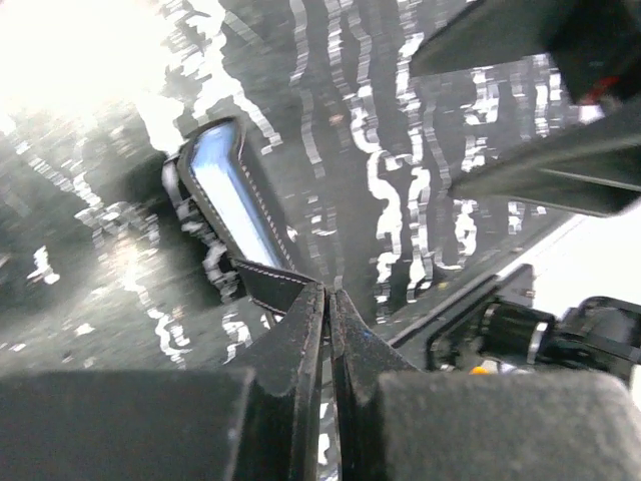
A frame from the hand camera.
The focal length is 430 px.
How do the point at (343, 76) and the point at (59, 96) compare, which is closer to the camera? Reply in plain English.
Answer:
Pretty sure it's the point at (59, 96).
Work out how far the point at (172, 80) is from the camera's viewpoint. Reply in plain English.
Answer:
The camera is 8.4 in from the point at (172, 80).
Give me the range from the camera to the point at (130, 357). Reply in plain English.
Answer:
Maybe 8.7 in.
